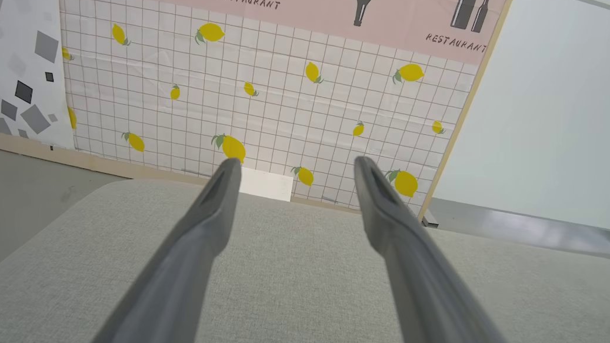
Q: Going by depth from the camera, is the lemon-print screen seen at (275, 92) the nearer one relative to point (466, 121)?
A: yes
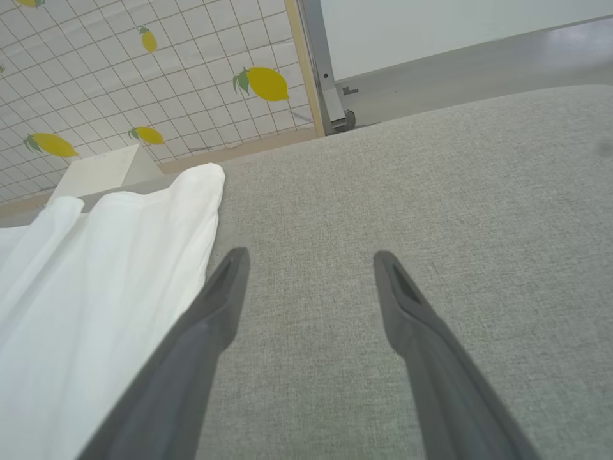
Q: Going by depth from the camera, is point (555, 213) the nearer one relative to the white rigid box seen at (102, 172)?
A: yes
